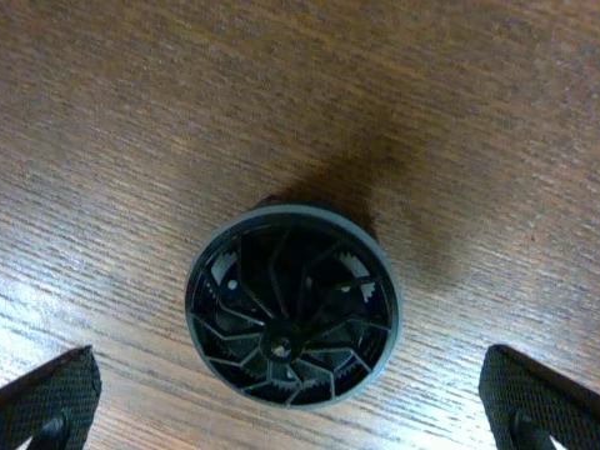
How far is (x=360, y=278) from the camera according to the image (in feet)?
0.299

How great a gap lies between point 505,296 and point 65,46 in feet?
0.465

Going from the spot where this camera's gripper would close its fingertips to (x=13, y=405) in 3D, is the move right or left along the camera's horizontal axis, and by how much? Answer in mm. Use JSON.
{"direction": "left", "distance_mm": 45}

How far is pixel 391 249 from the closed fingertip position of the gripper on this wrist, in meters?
0.044

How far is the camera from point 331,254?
0.092 metres

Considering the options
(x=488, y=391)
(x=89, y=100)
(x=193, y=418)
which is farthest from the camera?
(x=193, y=418)

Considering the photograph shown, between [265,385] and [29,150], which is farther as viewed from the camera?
[29,150]

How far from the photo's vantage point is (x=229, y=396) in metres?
0.131

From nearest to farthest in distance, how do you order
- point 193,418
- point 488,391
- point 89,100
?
1. point 488,391
2. point 89,100
3. point 193,418

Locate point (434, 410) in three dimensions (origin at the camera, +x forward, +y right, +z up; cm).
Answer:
(12.4, 4.1, -5.7)

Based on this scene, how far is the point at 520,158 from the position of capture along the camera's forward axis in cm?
10.6

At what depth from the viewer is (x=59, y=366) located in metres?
0.080

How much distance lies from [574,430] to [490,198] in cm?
5.9

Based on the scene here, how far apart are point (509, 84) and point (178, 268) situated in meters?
0.104

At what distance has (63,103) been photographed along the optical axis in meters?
0.116

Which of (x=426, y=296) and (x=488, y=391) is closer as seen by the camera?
(x=488, y=391)

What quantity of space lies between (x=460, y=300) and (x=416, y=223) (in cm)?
2.6

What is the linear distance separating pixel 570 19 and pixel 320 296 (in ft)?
0.293

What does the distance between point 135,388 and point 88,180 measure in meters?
0.070

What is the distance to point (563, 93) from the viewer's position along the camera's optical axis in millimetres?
101

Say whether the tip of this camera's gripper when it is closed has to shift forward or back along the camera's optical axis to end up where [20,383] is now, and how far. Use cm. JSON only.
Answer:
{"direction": "back", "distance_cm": 2.3}

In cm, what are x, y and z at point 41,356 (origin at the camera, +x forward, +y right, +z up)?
(13.6, -8.8, -4.5)

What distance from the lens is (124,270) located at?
125mm

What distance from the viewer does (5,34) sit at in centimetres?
11.3

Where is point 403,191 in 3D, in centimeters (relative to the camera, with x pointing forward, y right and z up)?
(11.1, 2.8, 0.9)

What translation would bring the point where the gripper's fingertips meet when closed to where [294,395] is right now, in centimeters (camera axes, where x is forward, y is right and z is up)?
(0.4, 0.1, -0.8)

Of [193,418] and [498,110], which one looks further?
[193,418]
